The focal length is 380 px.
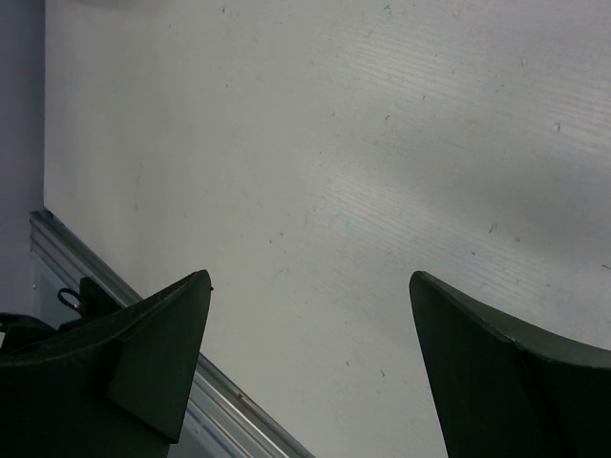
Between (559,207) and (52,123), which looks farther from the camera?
(52,123)

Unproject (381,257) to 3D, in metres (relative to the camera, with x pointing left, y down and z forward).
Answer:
(-0.051, 0.016, 0.279)

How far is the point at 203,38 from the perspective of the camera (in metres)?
0.347

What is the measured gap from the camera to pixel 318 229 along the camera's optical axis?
0.308m

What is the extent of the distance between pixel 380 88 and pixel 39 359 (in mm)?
249

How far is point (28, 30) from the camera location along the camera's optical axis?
523mm

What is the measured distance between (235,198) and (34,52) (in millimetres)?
439

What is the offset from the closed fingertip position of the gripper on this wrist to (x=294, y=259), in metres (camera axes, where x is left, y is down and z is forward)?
(0.015, 0.003, 0.178)

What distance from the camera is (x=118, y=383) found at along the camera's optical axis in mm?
80

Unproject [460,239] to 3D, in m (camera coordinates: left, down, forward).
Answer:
(-0.096, 0.003, 0.244)

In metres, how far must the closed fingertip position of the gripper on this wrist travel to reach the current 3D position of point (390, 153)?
0.146

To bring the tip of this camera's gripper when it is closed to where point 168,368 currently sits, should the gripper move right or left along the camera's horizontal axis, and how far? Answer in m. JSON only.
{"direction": "left", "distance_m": 0.040}

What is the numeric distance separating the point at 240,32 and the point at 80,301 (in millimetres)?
457

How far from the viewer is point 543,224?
21.6 cm

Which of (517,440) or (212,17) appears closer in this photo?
(517,440)

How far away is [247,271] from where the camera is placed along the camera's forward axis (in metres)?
0.364

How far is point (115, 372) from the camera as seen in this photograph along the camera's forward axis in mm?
79

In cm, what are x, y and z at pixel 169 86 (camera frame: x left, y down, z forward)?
(14.9, -15.4, 38.7)

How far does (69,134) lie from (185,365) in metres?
0.549

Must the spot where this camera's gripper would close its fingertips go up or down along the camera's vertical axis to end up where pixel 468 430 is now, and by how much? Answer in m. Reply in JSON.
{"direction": "down", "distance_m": 0.033}

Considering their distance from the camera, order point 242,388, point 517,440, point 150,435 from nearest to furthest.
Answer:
point 517,440, point 150,435, point 242,388

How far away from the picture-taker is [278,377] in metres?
0.364

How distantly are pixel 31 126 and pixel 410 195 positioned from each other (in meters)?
0.612

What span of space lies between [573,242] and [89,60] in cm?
55.1

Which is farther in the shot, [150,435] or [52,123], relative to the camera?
[52,123]

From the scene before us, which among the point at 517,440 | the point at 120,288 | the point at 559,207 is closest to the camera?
the point at 517,440

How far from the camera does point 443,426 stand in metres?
0.114
